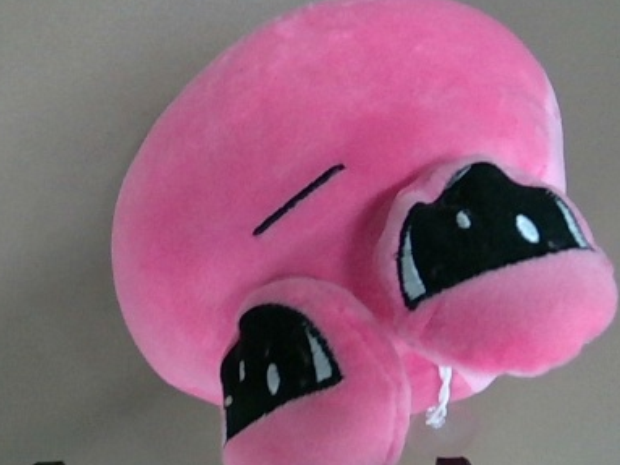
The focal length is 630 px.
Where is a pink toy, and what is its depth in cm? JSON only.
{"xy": [352, 242], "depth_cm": 17.7}
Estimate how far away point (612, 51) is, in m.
0.301
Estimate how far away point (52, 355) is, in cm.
34.8
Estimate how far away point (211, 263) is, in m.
0.197
